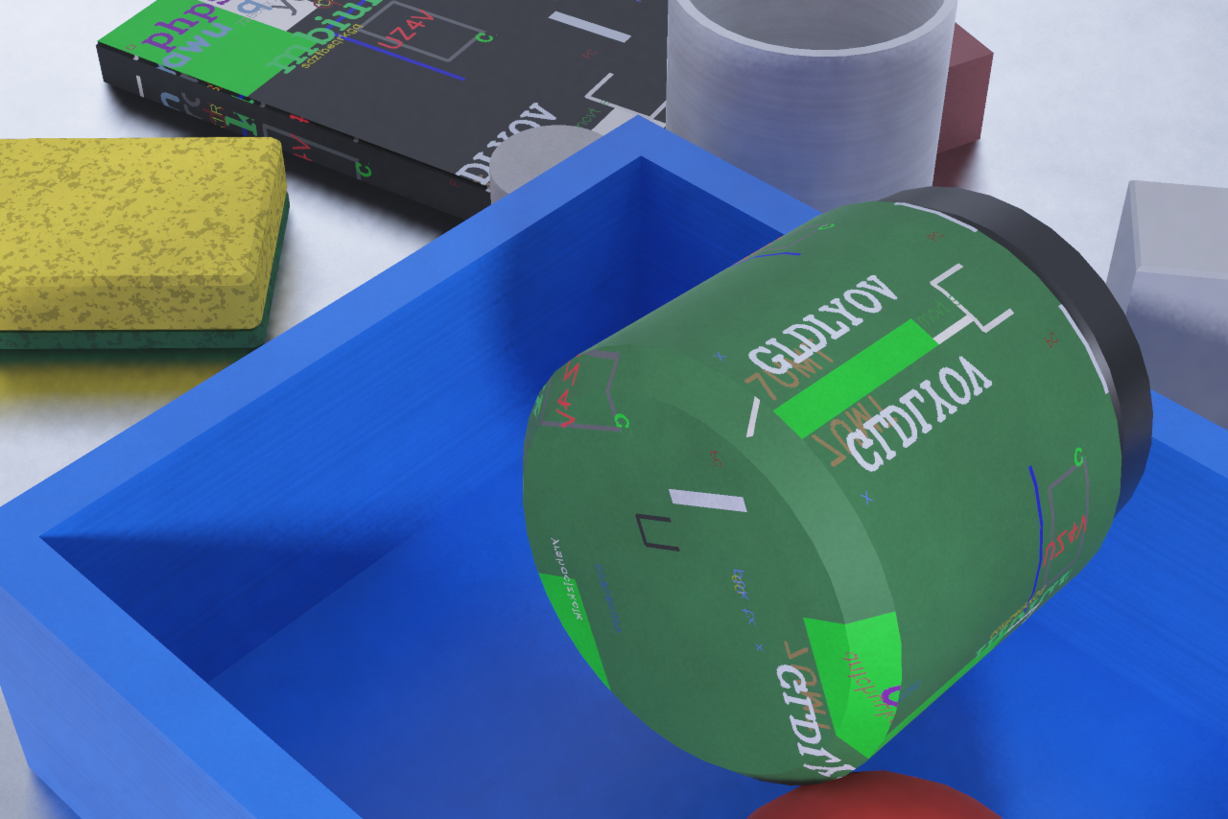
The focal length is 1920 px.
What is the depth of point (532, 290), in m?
0.465
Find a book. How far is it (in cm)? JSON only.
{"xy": [398, 78], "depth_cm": 60.3}
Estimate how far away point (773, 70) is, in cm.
48.1
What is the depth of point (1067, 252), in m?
0.367
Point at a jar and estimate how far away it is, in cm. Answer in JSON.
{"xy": [835, 476], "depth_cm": 31.1}
